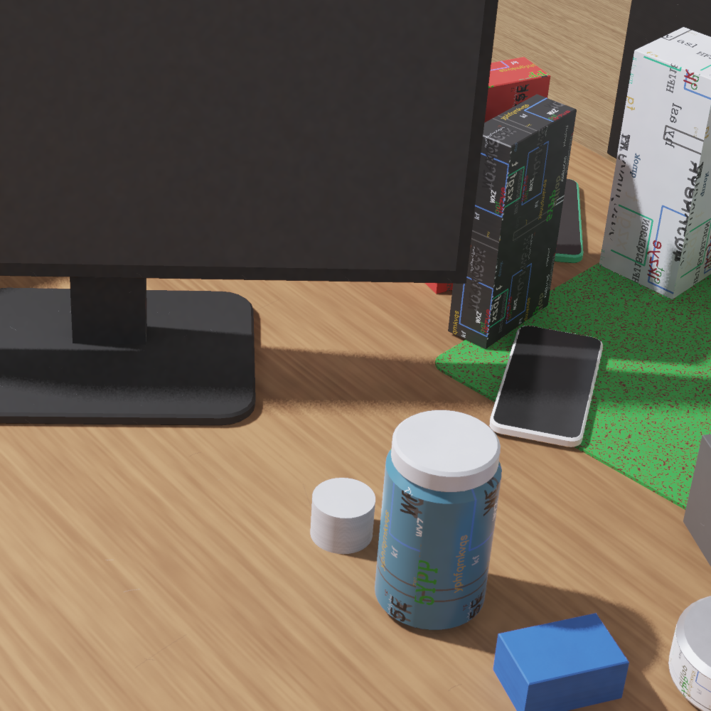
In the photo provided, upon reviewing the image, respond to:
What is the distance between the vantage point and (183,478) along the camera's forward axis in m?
1.15

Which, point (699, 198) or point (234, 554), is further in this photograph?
point (699, 198)

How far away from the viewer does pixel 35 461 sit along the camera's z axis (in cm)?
115.2

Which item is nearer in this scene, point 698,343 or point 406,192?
point 406,192

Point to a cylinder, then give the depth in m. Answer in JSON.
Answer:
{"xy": [342, 515], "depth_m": 1.076}

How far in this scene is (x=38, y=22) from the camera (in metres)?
1.10

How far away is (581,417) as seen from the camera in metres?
1.21

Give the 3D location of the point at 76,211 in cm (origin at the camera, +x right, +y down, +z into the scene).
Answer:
(-19.9, -10.2, 118.1)

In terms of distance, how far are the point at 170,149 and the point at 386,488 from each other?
1.023ft

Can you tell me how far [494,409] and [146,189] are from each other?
29.8 centimetres

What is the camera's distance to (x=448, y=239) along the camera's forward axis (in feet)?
3.98

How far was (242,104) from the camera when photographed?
3.748 feet

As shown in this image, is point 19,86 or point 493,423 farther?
point 493,423

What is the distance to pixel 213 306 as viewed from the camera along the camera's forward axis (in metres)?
1.31

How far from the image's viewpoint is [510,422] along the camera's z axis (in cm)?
120.4

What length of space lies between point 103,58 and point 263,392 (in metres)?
0.28

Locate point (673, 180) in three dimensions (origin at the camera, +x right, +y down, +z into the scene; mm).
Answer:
(254, -140, 1324)

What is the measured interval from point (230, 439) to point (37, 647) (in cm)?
23.9
